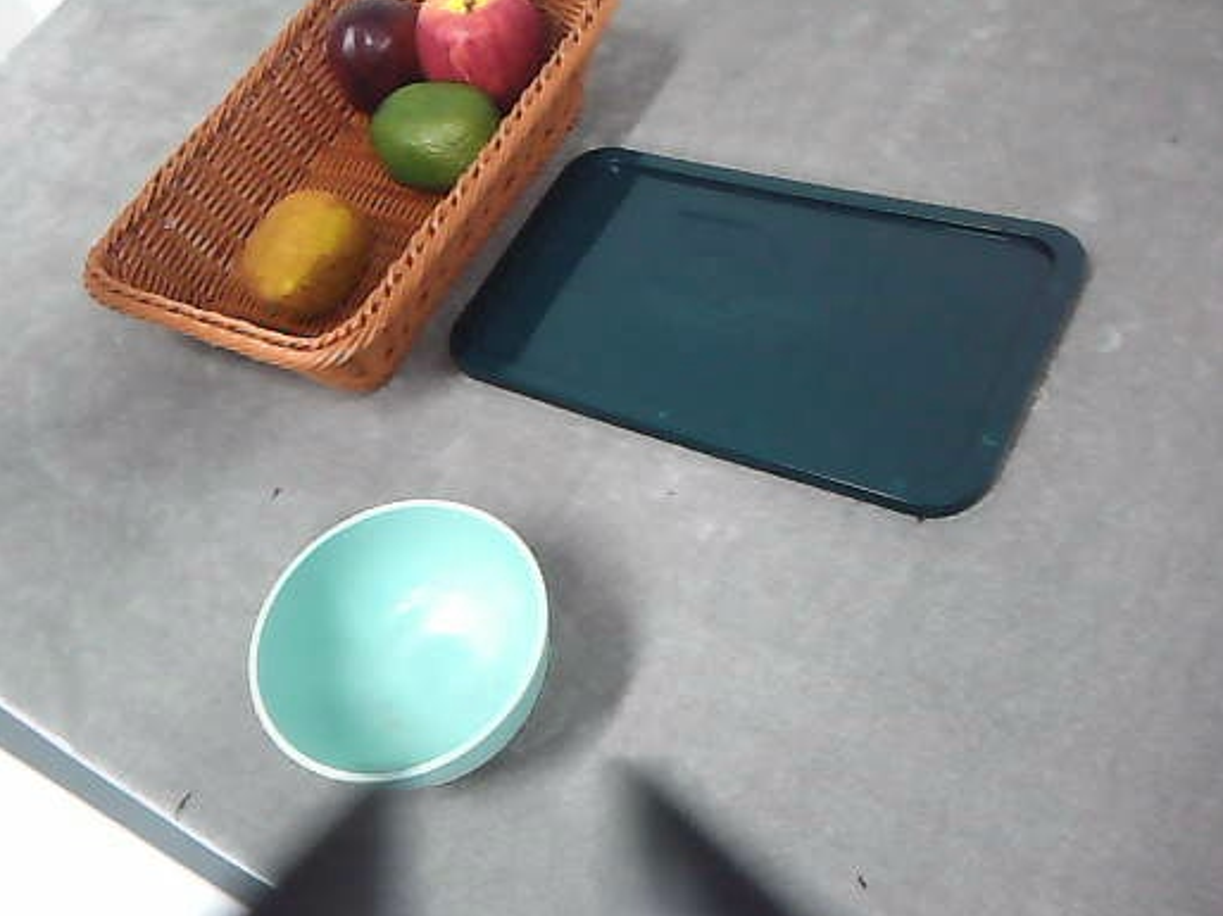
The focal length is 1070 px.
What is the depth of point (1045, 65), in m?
0.55
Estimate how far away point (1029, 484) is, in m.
0.43
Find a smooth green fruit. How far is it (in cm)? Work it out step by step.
Pixel: (431, 127)
Opposite edges: (393, 177), (463, 84)
Size in the image = sqrt((463 - 393)^2 + (177 - 84)^2) = 116 px
True size ≈ 6.0 cm
Depth = focal length * true size / size in the image = 1070 * 6.0 / 116 = 55.3 cm
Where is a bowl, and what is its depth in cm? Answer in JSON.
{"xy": [400, 648], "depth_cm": 45.8}
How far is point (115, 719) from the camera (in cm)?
48.7
